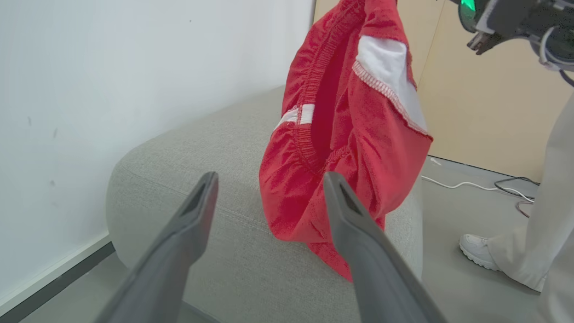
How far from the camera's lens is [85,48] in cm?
48.7

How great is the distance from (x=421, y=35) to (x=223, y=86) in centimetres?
79.4

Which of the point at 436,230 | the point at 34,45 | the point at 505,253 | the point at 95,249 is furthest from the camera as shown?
the point at 436,230

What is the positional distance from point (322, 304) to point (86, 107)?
1.904ft

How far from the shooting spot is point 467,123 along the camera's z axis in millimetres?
1218

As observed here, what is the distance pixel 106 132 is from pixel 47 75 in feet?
0.543

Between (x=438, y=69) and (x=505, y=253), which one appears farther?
(x=438, y=69)

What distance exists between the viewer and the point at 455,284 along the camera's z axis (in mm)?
819

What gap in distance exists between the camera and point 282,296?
0.358m

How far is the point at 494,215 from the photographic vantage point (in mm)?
1227

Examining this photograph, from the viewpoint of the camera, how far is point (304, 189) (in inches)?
11.50

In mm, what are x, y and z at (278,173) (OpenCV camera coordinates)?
(-9, 14, 298)

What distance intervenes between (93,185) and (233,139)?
36.2 centimetres

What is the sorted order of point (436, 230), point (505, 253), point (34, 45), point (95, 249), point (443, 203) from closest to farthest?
point (34, 45)
point (95, 249)
point (505, 253)
point (436, 230)
point (443, 203)

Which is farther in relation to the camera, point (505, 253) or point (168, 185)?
point (505, 253)

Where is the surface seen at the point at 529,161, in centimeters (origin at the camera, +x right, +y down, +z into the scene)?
(109.6, 0.1, 122.1)

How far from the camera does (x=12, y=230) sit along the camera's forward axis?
17.48 inches

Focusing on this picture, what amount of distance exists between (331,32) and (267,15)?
35.30 inches

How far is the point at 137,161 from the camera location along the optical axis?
0.439 meters

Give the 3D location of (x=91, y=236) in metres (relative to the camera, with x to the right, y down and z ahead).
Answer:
(-0.479, 0.185, 0.604)

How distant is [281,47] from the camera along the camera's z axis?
49.36 inches

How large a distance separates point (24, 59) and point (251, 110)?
46.0 cm
